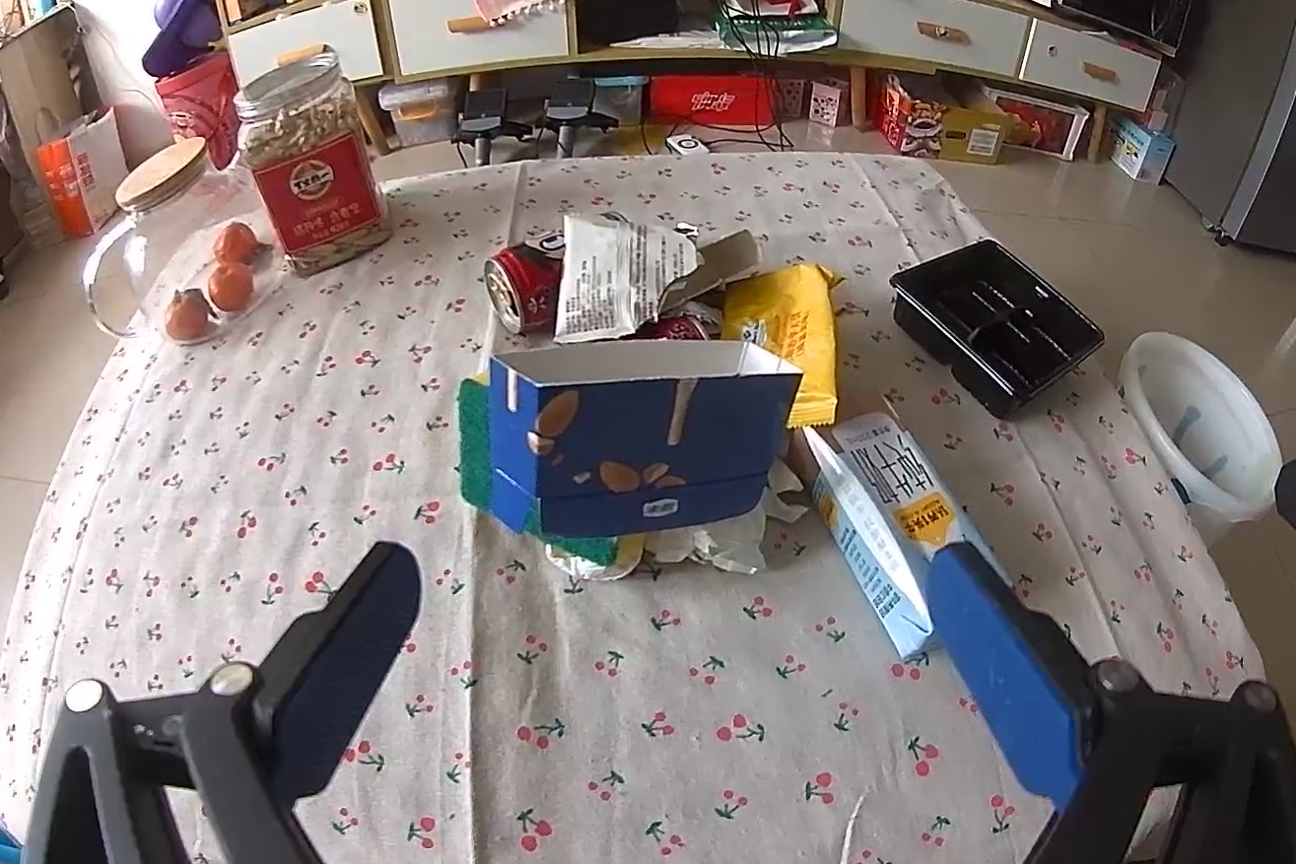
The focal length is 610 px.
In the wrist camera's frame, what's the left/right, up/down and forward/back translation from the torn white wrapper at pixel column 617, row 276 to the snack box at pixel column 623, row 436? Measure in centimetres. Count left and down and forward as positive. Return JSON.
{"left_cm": -1.3, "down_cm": 7.2, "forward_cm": -11.8}
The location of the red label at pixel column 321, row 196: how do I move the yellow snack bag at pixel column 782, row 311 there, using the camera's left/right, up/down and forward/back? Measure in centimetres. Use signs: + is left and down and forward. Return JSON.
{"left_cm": 31.4, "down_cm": -9.4, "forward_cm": 3.8}
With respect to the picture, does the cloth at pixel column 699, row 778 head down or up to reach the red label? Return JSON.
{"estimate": "up"}
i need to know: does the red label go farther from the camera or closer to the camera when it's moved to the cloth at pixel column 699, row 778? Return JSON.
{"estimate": "closer"}
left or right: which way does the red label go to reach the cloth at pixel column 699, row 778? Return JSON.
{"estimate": "right"}
